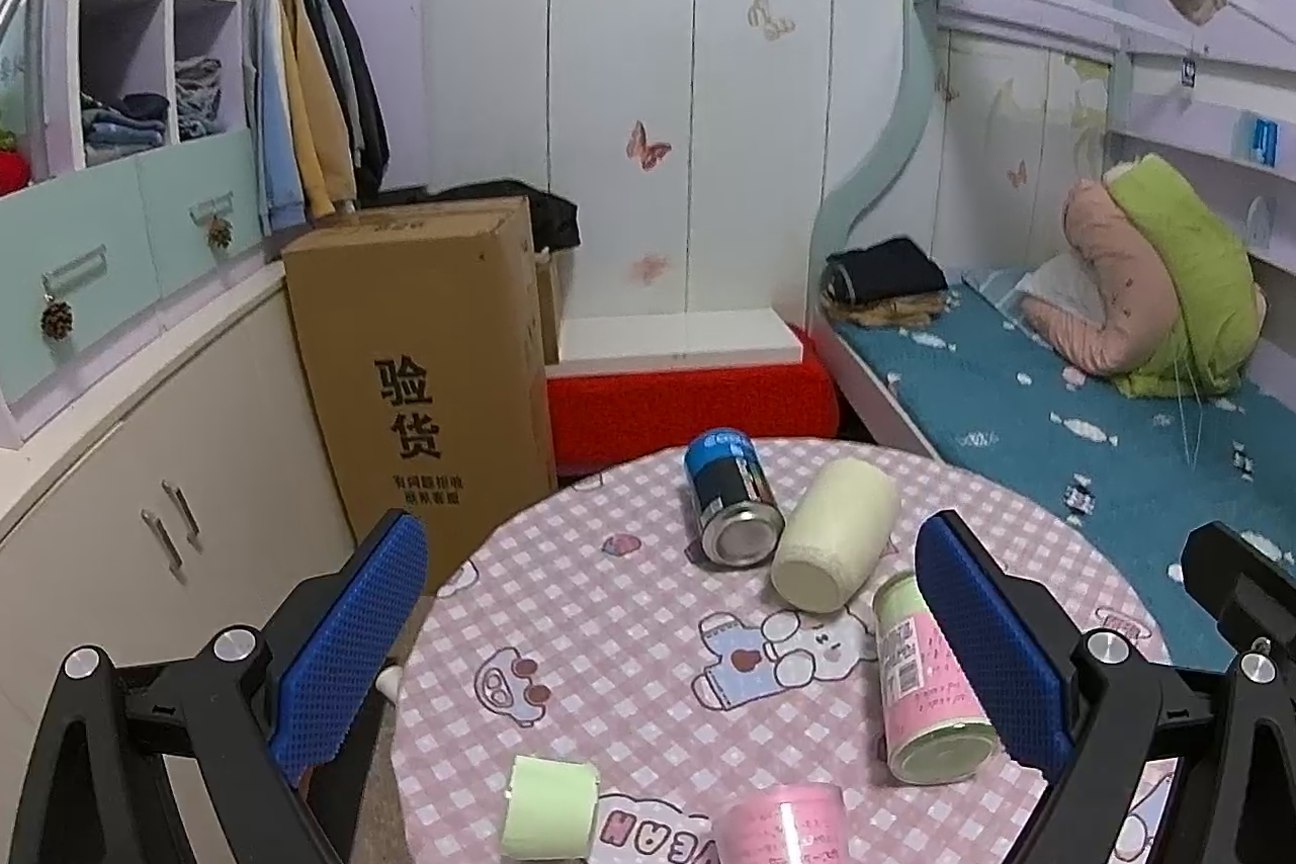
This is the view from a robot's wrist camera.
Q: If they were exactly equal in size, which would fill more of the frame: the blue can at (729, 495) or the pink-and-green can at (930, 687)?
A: The pink-and-green can.
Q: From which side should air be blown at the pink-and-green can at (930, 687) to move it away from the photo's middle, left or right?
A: Left.
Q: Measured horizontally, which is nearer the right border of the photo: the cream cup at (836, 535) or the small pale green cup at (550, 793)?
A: The cream cup.
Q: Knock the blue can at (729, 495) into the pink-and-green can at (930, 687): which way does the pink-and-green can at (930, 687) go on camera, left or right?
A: Right.
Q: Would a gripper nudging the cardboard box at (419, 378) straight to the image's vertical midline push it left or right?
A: Right.
